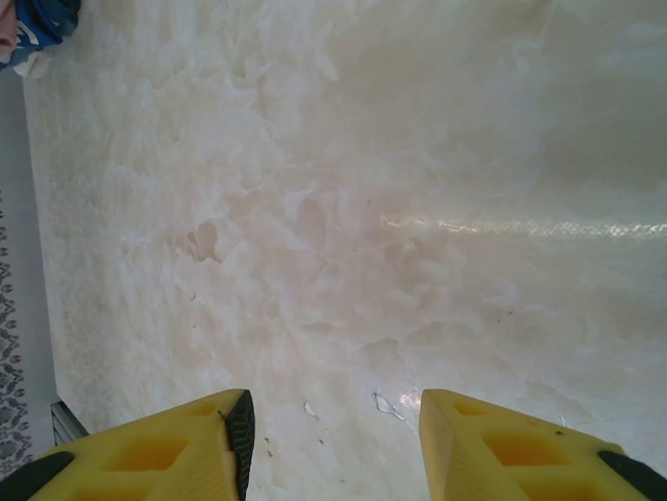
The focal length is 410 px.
Input: What's the range from the camera to the surface at [472, 81]? Use a full sentence.
Output: From the lens, the surface at [472, 81] is about 13 cm away.
Input: Where along the depth axis is the surface at [319, 332], counting from the camera? Tell me briefly.
Output: The scene depth at the surface at [319, 332] is 20 cm.
Input: What distance separates the surface at [362, 151] from the camera? Use a full sentence.
Output: From the lens, the surface at [362, 151] is about 17 cm away.
Input: How far is the surface at [610, 415] from me, looking through this camera? Use a full sentence.
Output: The surface at [610, 415] appears at a camera distance of 12 cm.
Input: Checking: how far is the surface at [371, 471] from my camera right now? Use a full sentence.
Output: The range from the camera to the surface at [371, 471] is 19 cm.
